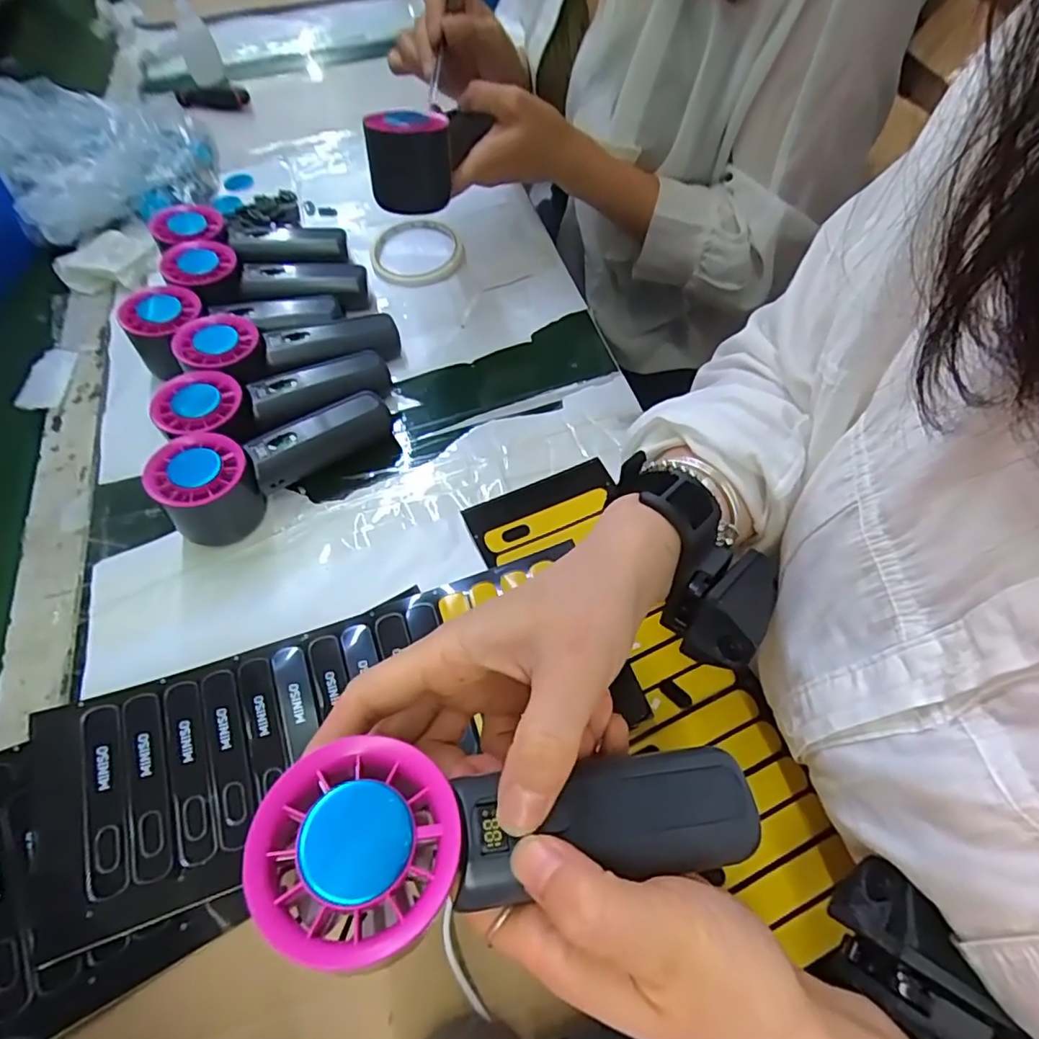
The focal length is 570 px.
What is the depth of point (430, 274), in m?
0.532
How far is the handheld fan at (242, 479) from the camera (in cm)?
39.3
